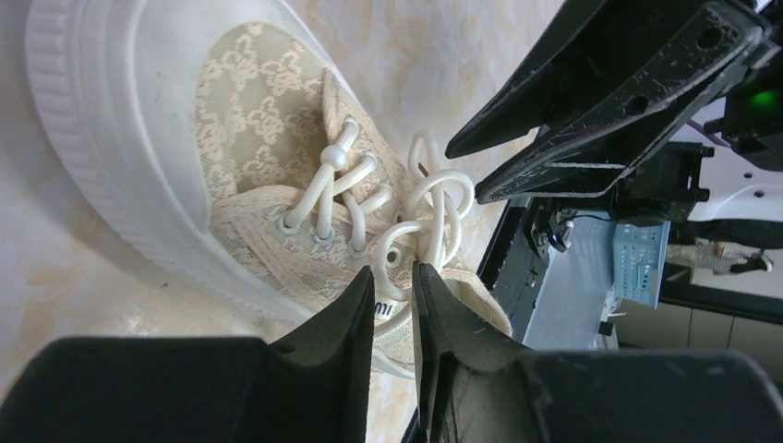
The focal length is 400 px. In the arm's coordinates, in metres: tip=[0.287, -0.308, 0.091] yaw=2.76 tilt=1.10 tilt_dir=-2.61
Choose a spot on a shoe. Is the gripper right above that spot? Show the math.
Shoe: pixel (229, 161)
Going straight down, the gripper lands at: (398, 273)
Gap right in the image ≈ -0.050 m
Gap up in the image ≈ 0.039 m
Image right, in the arm's axes = (cos(yaw), sin(yaw)) = (cos(2.76), sin(2.76)) = (-0.928, 0.372)
Image up, in the arm's axes = (-sin(yaw), cos(yaw)) = (-0.372, -0.928)
Move = gap right × image right + gap up × image up = -0.050 × (-0.928, 0.372) + 0.039 × (-0.372, -0.928) = (0.032, -0.055) m
Target = tip + move = (0.287, -0.308) + (0.032, -0.055) = (0.319, -0.363) m
Length of the move = √(0.032² + (-0.055)²) = 0.064 m
Lined up (within 0.02 m)? 0.064 ≥ 0.02, so no
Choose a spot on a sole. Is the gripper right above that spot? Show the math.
Sole: pixel (77, 77)
Going straight down, the gripper lands at: (398, 273)
Gap right in the image ≈ -0.086 m
Gap up in the image ≈ 0.059 m
Image right, in the arm's axes = (cos(yaw), sin(yaw)) = (cos(2.76), sin(2.76)) = (-0.928, 0.372)
Image up, in the arm's axes = (-sin(yaw), cos(yaw)) = (-0.372, -0.928)
Move = gap right × image right + gap up × image up = -0.086 × (-0.928, 0.372) + 0.059 × (-0.372, -0.928) = (0.058, -0.087) m
Target = tip + move = (0.287, -0.308) + (0.058, -0.087) = (0.345, -0.395) m
Length of the move = √(0.058² + (-0.087)²) = 0.105 m
Lined up (within 0.02 m)? 0.105 ≥ 0.02, so no
